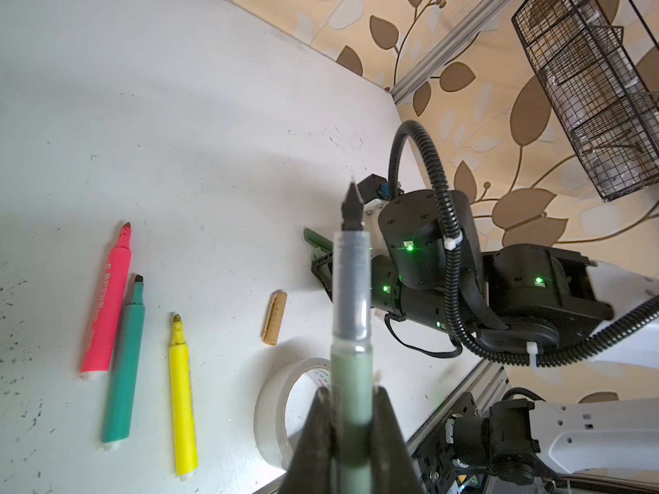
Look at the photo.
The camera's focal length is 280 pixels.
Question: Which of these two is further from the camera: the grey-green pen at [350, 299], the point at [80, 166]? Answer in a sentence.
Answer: Of the two, the grey-green pen at [350, 299] and the point at [80, 166], the farther is the point at [80, 166].

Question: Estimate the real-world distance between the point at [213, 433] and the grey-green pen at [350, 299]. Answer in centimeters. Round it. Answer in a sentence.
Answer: The point at [213, 433] and the grey-green pen at [350, 299] sit about 25 cm from each other.

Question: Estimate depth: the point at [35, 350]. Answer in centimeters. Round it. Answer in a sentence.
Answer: In camera coordinates, the point at [35, 350] has a depth of 21 cm.

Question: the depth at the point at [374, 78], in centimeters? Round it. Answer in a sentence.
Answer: Relative to the camera, the point at [374, 78] sits at a depth of 76 cm.

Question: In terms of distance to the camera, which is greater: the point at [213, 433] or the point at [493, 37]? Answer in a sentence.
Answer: Comparing the point at [493, 37] and the point at [213, 433], the more distant object is the point at [493, 37].

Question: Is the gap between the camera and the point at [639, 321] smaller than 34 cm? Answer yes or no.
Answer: Yes

